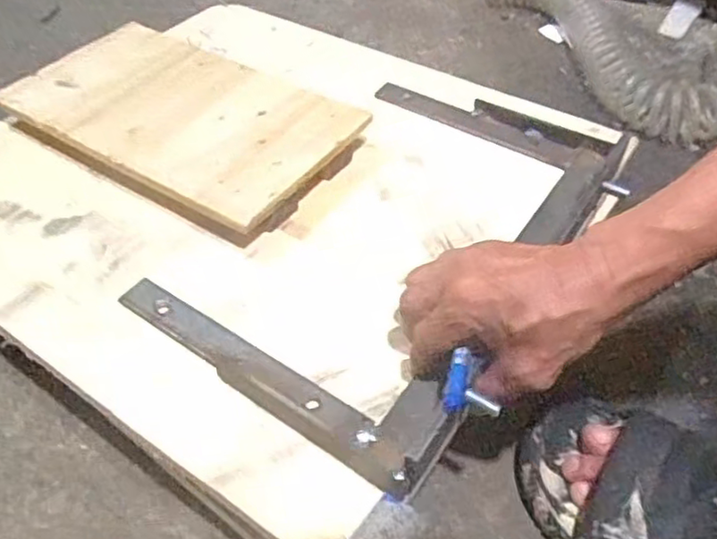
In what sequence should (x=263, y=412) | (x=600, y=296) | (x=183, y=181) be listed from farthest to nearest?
(x=183, y=181) → (x=263, y=412) → (x=600, y=296)

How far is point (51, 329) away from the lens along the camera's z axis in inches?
17.80

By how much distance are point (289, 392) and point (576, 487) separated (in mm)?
200

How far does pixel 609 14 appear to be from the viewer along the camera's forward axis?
38.06 inches

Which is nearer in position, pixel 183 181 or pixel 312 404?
pixel 312 404

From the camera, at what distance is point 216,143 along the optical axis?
558mm

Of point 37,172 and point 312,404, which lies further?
point 37,172

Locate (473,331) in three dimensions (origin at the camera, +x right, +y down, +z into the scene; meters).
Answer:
(0.064, 0.034, 0.374)

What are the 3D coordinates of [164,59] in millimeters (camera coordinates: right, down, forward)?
(-190, -206, 650)

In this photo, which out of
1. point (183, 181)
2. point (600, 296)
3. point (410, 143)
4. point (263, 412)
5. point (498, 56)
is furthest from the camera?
point (498, 56)

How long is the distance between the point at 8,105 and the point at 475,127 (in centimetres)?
42.9

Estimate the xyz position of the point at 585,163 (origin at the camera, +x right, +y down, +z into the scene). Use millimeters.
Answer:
(198, -93, 590)

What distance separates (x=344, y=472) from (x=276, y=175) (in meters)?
0.244

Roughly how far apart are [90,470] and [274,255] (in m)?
0.199

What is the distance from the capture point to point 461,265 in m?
0.381

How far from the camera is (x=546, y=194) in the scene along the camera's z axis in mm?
568

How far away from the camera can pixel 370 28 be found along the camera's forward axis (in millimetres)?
934

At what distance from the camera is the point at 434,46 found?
2.981 feet

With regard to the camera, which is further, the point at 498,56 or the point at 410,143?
the point at 498,56

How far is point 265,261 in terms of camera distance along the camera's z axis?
1.678ft

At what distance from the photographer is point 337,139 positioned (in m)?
0.568

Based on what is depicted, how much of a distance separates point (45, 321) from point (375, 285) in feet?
0.772

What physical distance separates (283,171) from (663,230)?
0.292 metres
